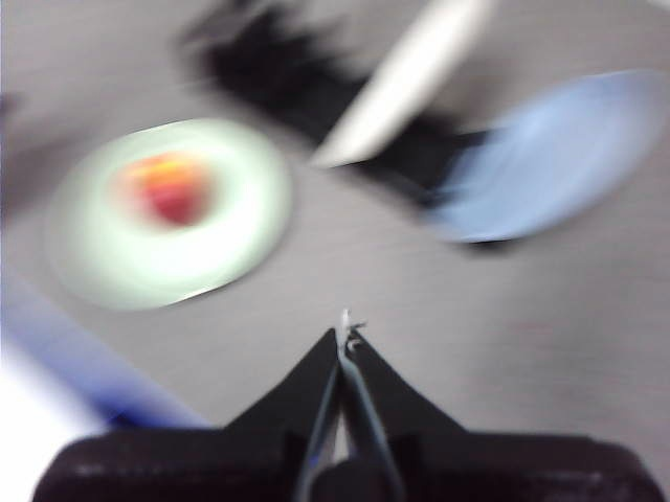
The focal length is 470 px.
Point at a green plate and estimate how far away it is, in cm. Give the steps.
Location: (121, 260)
Edge pixels: (48, 253), (286, 173)
Apparent size = √((286 - 48)² + (253 - 173)²) = 251 px
True size ≈ 25.1 cm
Depth = focal length × true size / apparent size = 470 × 25.1 / 251 = 47.0 cm
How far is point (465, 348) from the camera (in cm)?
47.3
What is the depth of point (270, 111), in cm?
54.6
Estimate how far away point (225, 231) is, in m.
0.486
